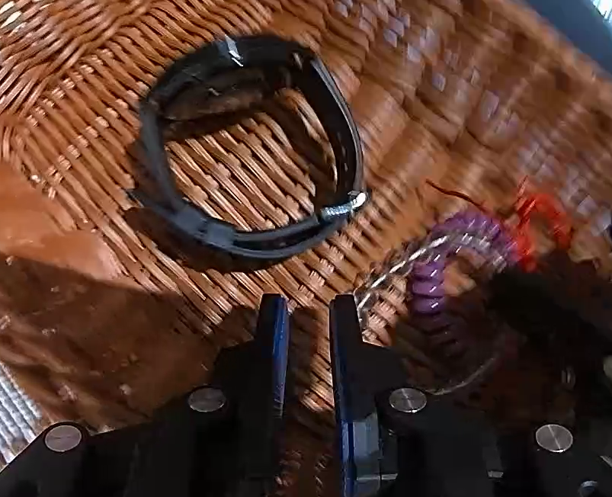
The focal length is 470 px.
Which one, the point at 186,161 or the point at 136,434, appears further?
the point at 186,161

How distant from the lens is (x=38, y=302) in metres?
0.103

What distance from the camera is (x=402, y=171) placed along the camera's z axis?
0.565 feet

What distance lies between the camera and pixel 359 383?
0.085 metres

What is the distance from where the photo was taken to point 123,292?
136mm

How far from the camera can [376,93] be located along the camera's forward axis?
0.178 meters

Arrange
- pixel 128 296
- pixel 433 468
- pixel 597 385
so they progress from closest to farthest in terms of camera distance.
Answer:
pixel 433 468 < pixel 597 385 < pixel 128 296

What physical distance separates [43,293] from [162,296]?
0.043 meters

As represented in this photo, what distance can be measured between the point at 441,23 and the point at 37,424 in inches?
8.12

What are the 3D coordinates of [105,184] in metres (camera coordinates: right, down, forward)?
(-0.068, -0.020, 0.148)

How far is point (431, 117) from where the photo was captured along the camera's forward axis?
0.176 m

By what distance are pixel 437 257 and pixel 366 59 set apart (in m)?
0.083

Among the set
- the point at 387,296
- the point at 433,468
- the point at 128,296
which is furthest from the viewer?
the point at 387,296

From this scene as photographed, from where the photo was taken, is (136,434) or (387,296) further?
(387,296)

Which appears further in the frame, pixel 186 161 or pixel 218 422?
pixel 186 161

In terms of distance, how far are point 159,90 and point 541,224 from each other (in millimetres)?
147

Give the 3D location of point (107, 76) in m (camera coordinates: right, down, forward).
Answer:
(-0.076, -0.063, 0.159)

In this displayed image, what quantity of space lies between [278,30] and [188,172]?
0.075 m

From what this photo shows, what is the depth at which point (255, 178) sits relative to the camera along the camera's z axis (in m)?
0.154

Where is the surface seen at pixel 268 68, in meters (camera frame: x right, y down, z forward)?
(-0.011, -0.050, 0.124)

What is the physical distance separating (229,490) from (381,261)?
0.352ft

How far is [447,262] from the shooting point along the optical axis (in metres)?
0.158

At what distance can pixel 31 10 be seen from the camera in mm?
130
